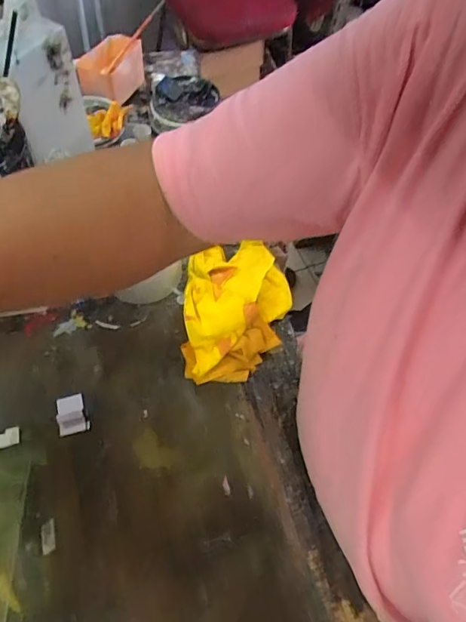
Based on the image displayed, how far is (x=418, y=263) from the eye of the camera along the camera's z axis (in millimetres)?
260

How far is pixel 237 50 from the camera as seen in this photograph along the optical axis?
5.340ft

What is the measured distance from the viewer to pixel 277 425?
1.624ft

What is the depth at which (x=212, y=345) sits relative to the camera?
505 millimetres

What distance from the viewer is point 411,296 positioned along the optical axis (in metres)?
0.27

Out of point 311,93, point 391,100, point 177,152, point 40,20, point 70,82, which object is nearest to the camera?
point 391,100

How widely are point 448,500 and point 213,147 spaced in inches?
10.21

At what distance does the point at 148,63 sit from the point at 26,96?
0.36 metres

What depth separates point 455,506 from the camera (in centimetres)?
25.1

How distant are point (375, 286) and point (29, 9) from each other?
0.46m

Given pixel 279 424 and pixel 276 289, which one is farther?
pixel 276 289

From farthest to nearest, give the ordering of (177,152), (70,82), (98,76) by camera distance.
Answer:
(98,76)
(70,82)
(177,152)

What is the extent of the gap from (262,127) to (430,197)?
11.2 cm

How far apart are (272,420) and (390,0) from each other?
0.39 meters

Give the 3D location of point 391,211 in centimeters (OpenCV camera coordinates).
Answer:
(9.4, -5.9, 26.6)

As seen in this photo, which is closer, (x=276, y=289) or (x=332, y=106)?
(x=332, y=106)

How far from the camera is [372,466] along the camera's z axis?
318 mm

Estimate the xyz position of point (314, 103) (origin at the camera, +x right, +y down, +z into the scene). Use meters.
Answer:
(0.048, -0.124, 0.268)

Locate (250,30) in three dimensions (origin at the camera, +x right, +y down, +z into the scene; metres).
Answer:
(0.067, -1.060, 1.698)

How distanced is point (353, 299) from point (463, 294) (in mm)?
80

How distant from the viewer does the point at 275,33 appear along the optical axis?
5.759 ft

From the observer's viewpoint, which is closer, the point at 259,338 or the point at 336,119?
the point at 336,119

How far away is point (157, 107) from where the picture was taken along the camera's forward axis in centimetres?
65.9
